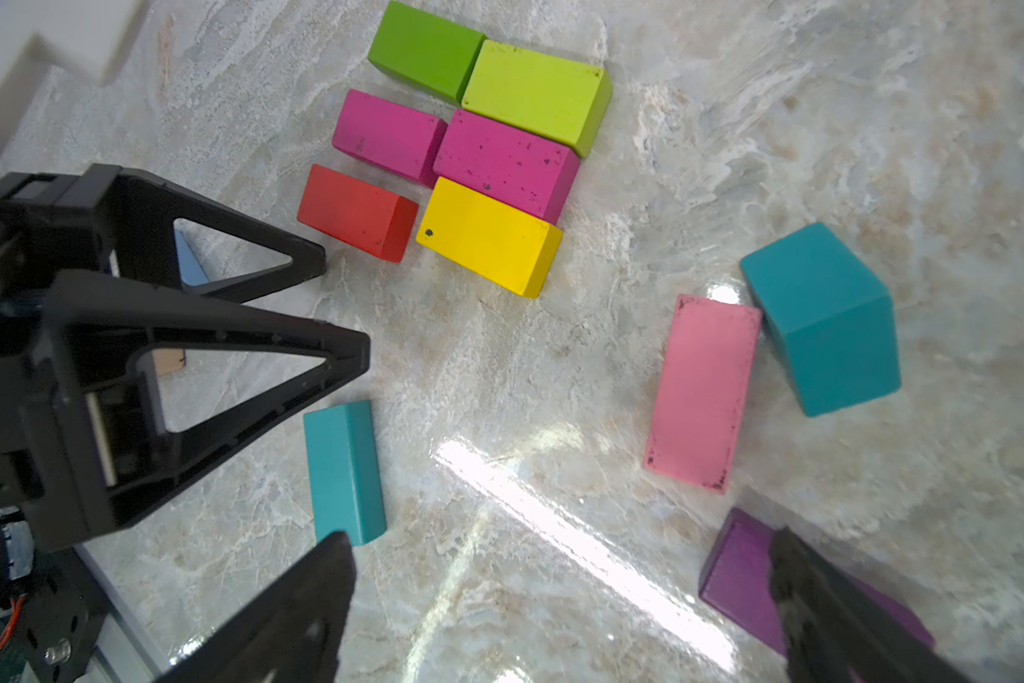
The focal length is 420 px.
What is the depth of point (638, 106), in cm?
17.8
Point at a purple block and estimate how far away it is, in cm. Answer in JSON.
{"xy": [734, 583], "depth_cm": 14.0}
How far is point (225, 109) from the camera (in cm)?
26.8
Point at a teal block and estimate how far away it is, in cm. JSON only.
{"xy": [822, 297], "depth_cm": 12.9}
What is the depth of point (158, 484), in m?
0.12
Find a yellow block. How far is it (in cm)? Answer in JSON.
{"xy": [474, 229], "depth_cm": 18.3}
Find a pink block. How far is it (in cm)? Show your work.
Pixel: (714, 331)
Endpoints: (659, 384), (744, 402)
Size in pixels = √((744 - 659)² + (402 - 384)²) = 87 px
Actual size ≈ 2.9 cm
Depth = focal length · actual size / size in pixels = 420 · 2.9 / 87 = 14.0 cm
